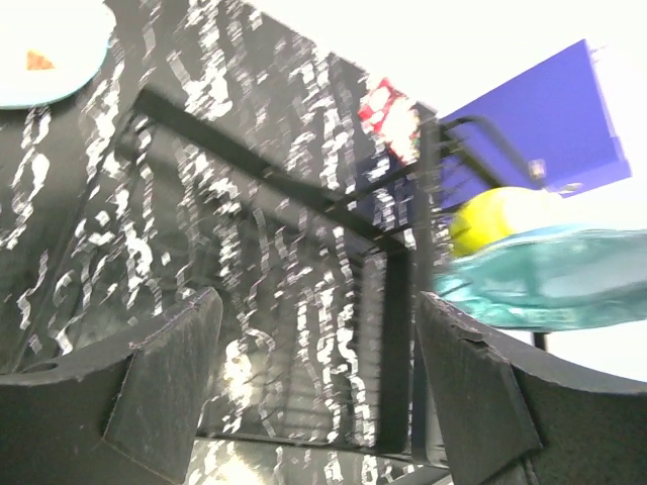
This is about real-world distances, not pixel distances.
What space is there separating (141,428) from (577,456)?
80mm

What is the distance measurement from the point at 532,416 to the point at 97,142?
0.433 m

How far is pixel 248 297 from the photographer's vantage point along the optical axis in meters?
0.457

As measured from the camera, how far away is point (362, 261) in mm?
610

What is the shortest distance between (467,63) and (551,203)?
21.05 inches

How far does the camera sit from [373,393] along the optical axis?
1.814 feet

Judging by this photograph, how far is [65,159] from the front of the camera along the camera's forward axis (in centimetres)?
36.3

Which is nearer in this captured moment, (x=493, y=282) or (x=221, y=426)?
(x=493, y=282)

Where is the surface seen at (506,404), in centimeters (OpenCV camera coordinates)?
(3.6, 3.1, 7.6)

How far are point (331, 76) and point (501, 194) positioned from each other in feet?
1.433

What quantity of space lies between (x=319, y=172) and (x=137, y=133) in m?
0.263

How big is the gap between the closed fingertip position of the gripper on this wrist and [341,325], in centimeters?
40.6

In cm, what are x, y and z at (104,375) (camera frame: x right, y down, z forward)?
(-3.8, 2.2, 6.8)

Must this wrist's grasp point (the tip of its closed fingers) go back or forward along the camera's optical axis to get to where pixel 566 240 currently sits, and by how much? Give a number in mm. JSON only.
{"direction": "forward", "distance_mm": 114}

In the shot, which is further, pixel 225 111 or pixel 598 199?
pixel 598 199

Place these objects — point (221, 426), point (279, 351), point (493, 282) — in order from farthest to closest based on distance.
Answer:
1. point (279, 351)
2. point (221, 426)
3. point (493, 282)

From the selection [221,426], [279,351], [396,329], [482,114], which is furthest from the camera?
[482,114]

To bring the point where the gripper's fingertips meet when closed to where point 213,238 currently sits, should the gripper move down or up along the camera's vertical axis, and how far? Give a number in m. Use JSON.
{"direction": "up", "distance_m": 0.028}

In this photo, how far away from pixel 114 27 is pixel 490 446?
0.524m

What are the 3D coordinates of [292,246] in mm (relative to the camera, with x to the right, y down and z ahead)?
(-43, 0, 523)

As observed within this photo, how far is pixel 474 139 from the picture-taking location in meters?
0.822

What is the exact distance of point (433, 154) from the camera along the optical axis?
0.316 m

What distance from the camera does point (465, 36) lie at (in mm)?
708

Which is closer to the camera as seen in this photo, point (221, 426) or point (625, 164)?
point (221, 426)

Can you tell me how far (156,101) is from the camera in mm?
367

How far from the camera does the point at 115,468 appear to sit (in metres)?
0.074

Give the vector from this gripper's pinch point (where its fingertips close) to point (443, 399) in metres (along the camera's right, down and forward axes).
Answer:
(0.036, 0.026, -0.035)
